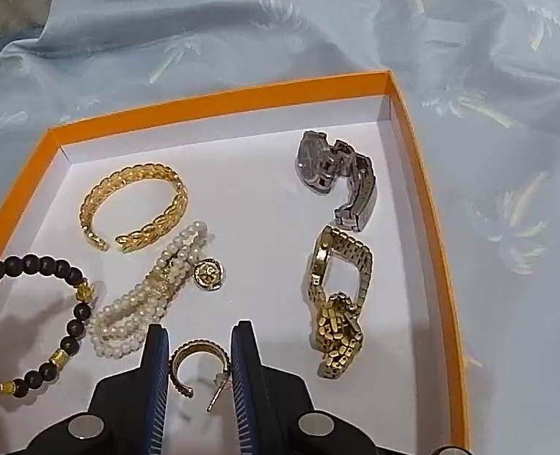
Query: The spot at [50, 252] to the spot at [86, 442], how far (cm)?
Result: Around 18.1 centimeters, point to point.
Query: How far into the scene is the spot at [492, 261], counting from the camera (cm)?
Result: I'd say 17.0 centimeters.
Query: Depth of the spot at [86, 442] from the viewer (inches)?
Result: The depth is 2.7 inches.
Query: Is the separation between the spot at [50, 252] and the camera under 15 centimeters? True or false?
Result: false
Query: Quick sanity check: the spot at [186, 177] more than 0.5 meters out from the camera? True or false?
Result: false
